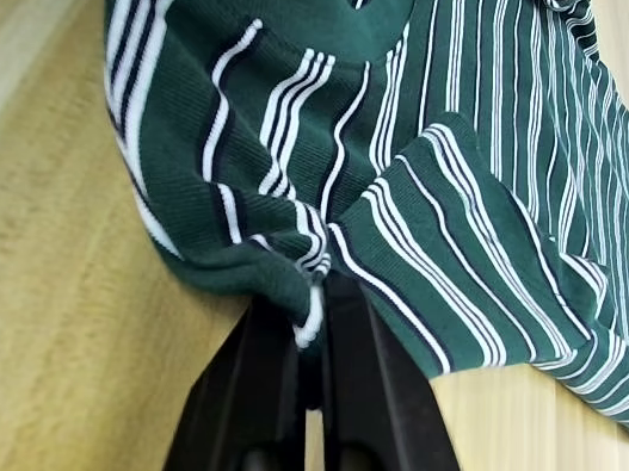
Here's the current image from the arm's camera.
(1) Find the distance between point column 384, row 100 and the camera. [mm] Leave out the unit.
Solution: 138
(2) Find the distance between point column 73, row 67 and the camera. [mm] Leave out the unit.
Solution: 91
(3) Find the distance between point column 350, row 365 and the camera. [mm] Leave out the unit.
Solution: 63
